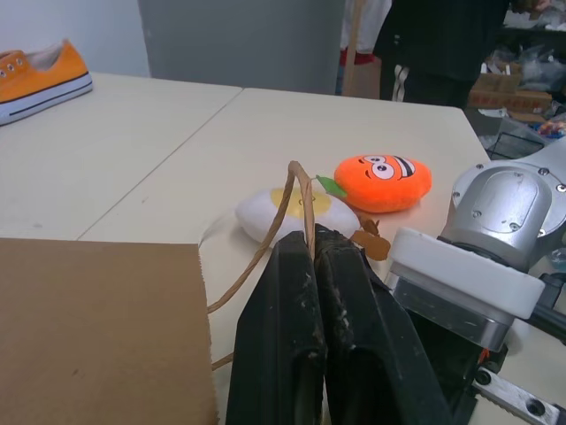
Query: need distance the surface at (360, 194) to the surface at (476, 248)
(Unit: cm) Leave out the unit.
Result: 16.0
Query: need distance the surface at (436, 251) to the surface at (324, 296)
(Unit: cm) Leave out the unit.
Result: 8.4
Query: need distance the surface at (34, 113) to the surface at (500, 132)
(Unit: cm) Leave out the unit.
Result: 134.1
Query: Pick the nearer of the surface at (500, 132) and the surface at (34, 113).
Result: surface at (34, 113)
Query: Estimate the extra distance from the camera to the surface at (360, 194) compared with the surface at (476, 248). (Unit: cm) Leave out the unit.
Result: 15.6
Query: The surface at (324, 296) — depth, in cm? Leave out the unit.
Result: 6.7
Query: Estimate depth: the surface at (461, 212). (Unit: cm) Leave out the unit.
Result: 16.1
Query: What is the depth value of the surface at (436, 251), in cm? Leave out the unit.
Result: 13.4
